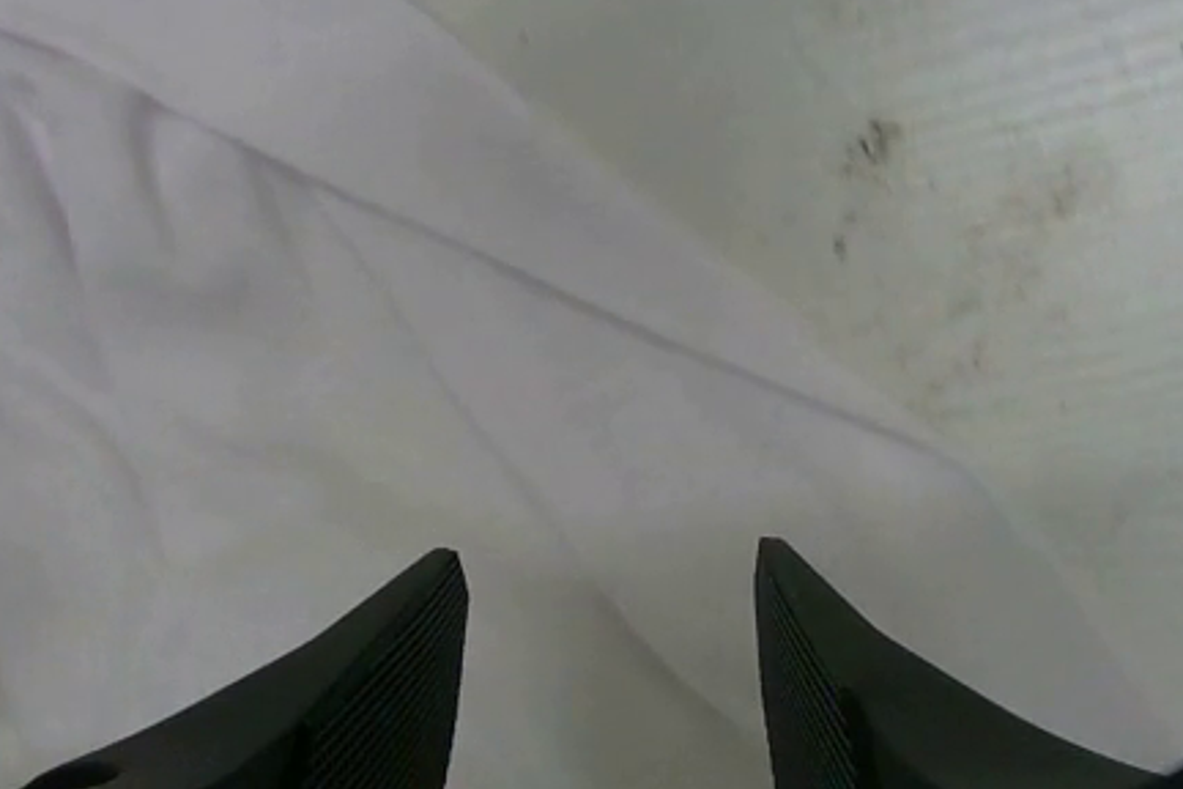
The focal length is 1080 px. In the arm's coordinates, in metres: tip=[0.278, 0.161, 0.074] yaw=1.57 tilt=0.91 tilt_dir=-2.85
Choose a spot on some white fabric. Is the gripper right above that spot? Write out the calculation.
White fabric: pixel (264, 313)
Where the gripper would land: (720, 529)
Offset right in the picture ≈ -0.099 m
Offset up in the picture ≈ 0.045 m
Picture right, in the arm's axes = (cos(yaw), sin(yaw)) = (cos(1.57), sin(1.57)) = (0.001, 1.000)
Picture up, in the arm's axes = (-sin(yaw), cos(yaw)) = (-1.000, 0.001)
Move = offset right × picture right + offset up × picture up = -0.099 × (0.001, 1.000) + 0.045 × (-1.000, 0.001) = (-0.045, -0.099) m
Target = tip + move = (0.278, 0.161) + (-0.045, -0.099) = (0.233, 0.062) m
Length of the move = √((-0.045)² + (-0.099)²) = 0.109 m
Lined up (within 0.02 m)? 0.109 ≥ 0.02, so no
